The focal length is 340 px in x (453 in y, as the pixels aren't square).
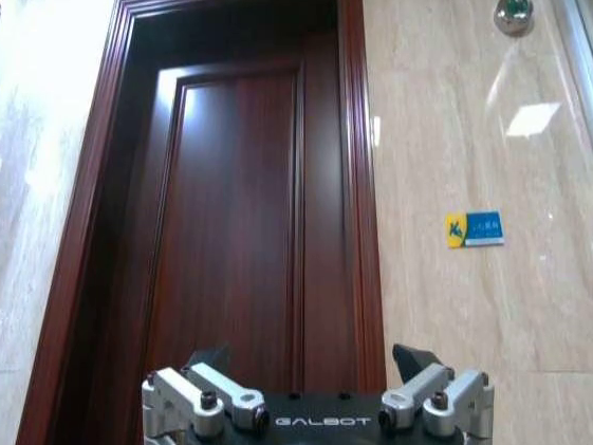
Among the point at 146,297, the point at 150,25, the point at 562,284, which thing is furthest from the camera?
the point at 150,25

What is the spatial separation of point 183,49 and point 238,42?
190mm

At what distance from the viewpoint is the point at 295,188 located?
37.50 inches

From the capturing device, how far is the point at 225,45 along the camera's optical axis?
1153mm

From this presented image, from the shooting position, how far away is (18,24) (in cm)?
116.6

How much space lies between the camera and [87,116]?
1017 mm

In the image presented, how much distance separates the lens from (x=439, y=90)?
2.862ft

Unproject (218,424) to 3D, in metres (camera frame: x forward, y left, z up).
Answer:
(0.126, 0.029, -0.057)

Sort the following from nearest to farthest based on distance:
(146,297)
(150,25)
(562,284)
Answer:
(562,284), (146,297), (150,25)

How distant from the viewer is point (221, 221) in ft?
3.137

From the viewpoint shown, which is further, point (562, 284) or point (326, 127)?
point (326, 127)

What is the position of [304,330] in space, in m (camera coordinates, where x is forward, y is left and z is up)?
(0.824, -0.020, -0.195)

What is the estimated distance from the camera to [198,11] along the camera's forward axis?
42.62 inches

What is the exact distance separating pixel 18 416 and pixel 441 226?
100.8 centimetres

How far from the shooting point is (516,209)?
0.747m

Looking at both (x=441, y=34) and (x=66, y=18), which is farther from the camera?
(x=66, y=18)

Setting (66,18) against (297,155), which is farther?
(66,18)

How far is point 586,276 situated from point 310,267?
0.574m

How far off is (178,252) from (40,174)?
17.24 inches

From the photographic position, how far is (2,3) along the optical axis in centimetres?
113.6

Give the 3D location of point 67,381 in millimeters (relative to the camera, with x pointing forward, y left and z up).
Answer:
(781, 534, -276)

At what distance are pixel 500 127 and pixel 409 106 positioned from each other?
0.210m

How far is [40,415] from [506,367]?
0.972 metres
